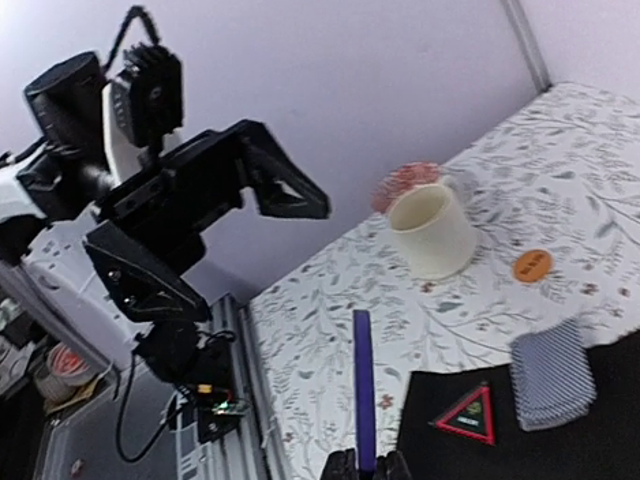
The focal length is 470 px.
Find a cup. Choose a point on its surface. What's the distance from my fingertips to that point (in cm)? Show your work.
Where the fingertips would meet: at (367, 469), depth ≈ 9.3 cm
Cup: at (433, 233), depth ≈ 54.6 cm
Forward = object depth - fingertip depth = 54.6 - 9.3 = 45.3 cm
Right of the fingertips ≈ 8.3 cm
Down from the fingertips ≈ -4.9 cm
Straight-line distance = √(forward² + right² + down²) = √(45.3² + 8.3² + (-4.9)²) = 46.3 cm
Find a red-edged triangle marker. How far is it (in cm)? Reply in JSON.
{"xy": [470, 417], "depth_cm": 40.8}
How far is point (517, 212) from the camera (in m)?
0.602
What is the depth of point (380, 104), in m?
0.777
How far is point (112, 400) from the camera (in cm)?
77.1
